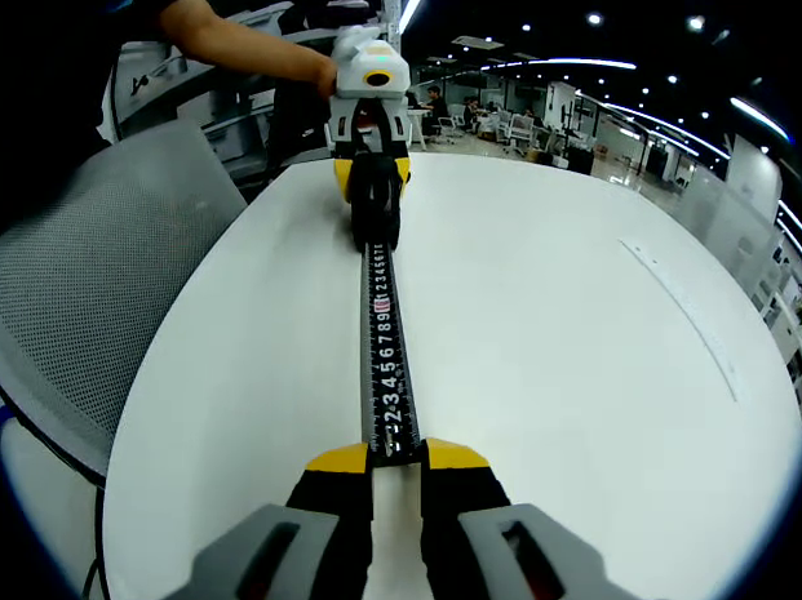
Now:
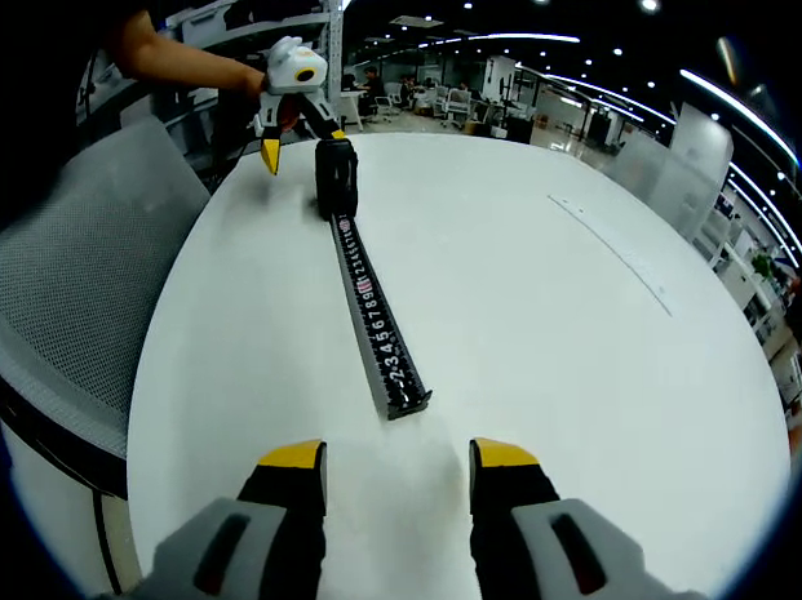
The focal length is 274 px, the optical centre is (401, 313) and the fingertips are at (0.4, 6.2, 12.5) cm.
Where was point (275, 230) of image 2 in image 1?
[306, 250]
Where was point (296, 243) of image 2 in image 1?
[325, 266]
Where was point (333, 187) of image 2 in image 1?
[370, 210]
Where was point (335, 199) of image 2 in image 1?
[370, 225]
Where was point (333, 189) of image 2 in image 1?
[369, 212]
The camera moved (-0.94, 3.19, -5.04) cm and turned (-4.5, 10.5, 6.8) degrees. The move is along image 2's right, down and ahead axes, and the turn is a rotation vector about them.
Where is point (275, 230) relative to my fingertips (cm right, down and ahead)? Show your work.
Match in image 1: (306, 250)
Lens distortion: too large to triangulate
Depth ≈ 27.9 cm
Right of the camera ≈ -14.3 cm
Down from the camera ≈ -9.5 cm
Offset = (right, down, depth) − fingertips = (-14.3, -9.5, 27.9) − (0.4, 6.2, 12.5) = (-14.7, -15.7, 15.4) cm
Between the fingers? no
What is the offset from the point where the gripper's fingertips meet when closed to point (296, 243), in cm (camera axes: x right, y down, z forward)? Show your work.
Match in image 1: (325, 266)
Lens distortion: too large to triangulate
Depth ≈ 26.3 cm
Right of the camera ≈ -10.9 cm
Down from the camera ≈ -7.3 cm
Offset = (right, down, depth) − fingertips = (-10.9, -7.3, 26.3) − (0.4, 6.2, 12.5) = (-11.3, -13.5, 13.8) cm
Between the fingers? no
